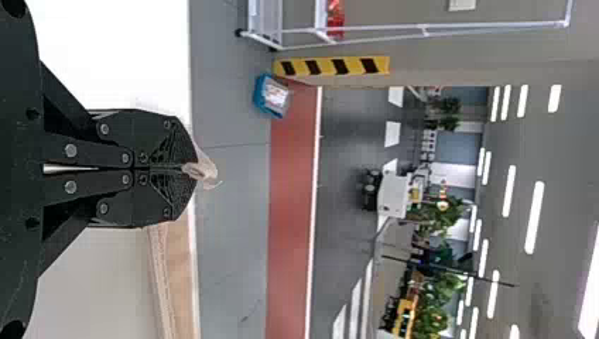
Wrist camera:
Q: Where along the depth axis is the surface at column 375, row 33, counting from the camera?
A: approximately 1787 millimetres
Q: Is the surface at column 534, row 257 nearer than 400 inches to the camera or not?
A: yes
